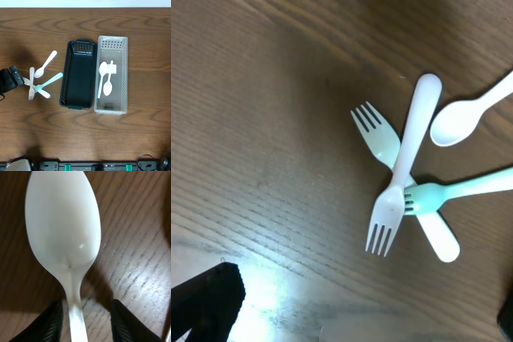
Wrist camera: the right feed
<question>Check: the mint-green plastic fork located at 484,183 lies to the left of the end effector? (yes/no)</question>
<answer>No.</answer>
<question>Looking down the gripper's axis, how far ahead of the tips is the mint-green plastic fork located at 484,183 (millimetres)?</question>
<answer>Approximately 182 millimetres.</answer>
